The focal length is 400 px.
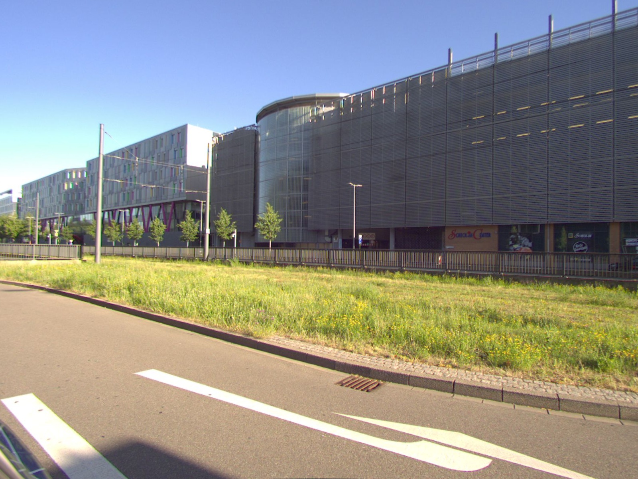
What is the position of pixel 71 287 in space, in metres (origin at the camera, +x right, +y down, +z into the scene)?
(-7.73, 1.46, 12.48)

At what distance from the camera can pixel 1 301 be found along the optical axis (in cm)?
1072

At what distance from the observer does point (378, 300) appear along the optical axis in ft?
36.8

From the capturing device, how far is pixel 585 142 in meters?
37.8

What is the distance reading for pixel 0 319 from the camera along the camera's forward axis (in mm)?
8129

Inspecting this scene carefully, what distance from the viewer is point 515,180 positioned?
4223 cm

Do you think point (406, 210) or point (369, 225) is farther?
point (369, 225)

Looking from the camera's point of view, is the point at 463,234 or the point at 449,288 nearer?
the point at 449,288

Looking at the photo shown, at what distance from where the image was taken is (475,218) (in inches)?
1962

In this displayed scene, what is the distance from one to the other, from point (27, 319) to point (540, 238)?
43464mm

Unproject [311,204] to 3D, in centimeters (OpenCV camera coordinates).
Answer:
(-116, -532, 6138)

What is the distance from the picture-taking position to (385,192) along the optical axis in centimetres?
5245

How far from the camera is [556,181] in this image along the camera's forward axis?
39670mm

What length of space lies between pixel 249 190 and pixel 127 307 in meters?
67.0

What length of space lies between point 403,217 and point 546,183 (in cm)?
1707

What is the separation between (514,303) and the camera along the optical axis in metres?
11.5

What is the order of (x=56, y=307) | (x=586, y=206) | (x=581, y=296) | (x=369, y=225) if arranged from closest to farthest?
(x=56, y=307) → (x=581, y=296) → (x=586, y=206) → (x=369, y=225)

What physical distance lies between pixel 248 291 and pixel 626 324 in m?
9.08

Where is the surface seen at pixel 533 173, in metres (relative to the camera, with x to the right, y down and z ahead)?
(22.23, -6.62, 41.08)

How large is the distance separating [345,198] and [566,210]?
28.4m

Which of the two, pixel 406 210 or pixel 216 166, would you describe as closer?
pixel 406 210

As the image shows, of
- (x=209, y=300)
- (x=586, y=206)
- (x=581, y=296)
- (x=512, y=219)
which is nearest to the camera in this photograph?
(x=209, y=300)

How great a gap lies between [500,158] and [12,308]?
4438 cm
